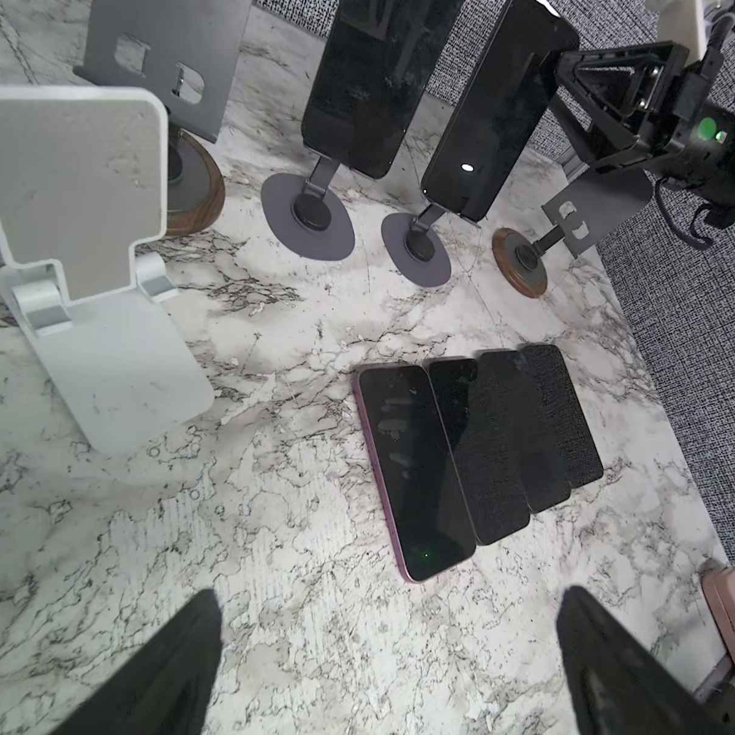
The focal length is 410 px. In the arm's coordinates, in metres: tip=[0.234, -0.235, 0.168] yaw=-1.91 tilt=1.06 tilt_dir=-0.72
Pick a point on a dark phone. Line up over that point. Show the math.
Dark phone: at (512, 87)
Spot straight below the gripper: (212, 612)
Gap right in the picture ~ 0.128 m
Gap up in the picture ~ 0.337 m
Picture right, in the arm's axes = (cos(yaw), sin(yaw)) = (cos(-1.91), sin(-1.91)) = (-0.333, -0.943)
Picture up, in the arm's axes = (-sin(yaw), cos(yaw)) = (0.943, -0.333)
Move = gap right * picture right + gap up * picture up = 0.128 * (-0.333, -0.943) + 0.337 * (0.943, -0.333) = (0.275, -0.233) m
Goal = tip + move = (0.234, -0.235) + (0.275, -0.233) = (0.509, -0.468) m
Length of the move = sqrt(0.275**2 + (-0.233)**2) = 0.360 m
Lined up to begin with (within 0.02 m)? 0.360 >= 0.02, so no
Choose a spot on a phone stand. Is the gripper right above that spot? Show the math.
Phone stand: at (67, 159)
Spot straight below the gripper: (212, 612)
Gap right in the picture ~ -0.101 m
Gap up in the picture ~ 0.140 m
Picture right, in the arm's axes = (cos(yaw), sin(yaw)) = (cos(-1.91), sin(-1.91)) = (-0.333, -0.943)
Picture up, in the arm's axes = (-sin(yaw), cos(yaw)) = (0.943, -0.333)
Move = gap right * picture right + gap up * picture up = -0.101 * (-0.333, -0.943) + 0.140 * (0.943, -0.333) = (0.166, 0.049) m
Goal = tip + move = (0.234, -0.235) + (0.166, 0.049) = (0.400, -0.186) m
Length of the move = sqrt(0.166**2 + 0.049**2) = 0.173 m
Lined up (within 0.02 m)? 0.173 >= 0.02, so no
